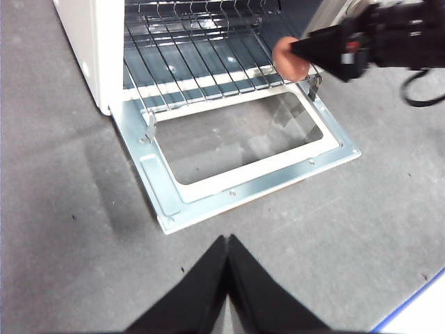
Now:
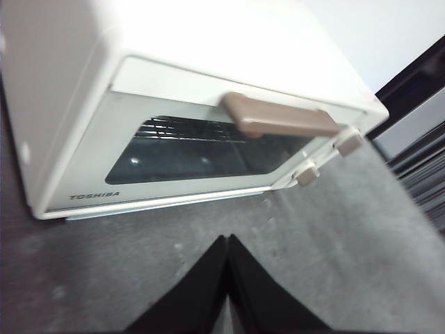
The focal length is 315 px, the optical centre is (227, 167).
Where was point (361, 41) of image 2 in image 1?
out of view
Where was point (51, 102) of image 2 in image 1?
[85, 21]
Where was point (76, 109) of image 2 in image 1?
[94, 17]
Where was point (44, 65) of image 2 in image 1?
out of view
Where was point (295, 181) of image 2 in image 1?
hidden
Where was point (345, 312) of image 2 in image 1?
[384, 173]
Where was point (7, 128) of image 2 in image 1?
[76, 61]
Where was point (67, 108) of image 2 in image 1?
[91, 20]
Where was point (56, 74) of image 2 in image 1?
out of view
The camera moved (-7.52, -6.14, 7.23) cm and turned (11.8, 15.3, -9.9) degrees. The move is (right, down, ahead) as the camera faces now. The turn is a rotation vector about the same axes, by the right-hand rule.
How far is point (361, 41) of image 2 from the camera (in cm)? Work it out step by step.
Match in image 1: out of view, so can't triangulate
Depth ≈ 107.8 cm
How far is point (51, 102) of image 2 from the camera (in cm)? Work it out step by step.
Match in image 1: (85, 21)
Lens distortion: small
With the camera's turn undone = (85, 21) rotated by (-11.8, -15.3, 9.9) degrees = (12, 47)
Shift in y = 47 - 102 = -55 px
Pixels from centre = 47 - 167 = -120 px
Depth = (focal length · move down - pixels from centre · move ahead) / shift = (315 · (-6.14) - (-120) · 7.23) / (-55) = (-1934.1 - (-867.6)) / (-55) = -1066.5 / (-55) = 19.4 cm
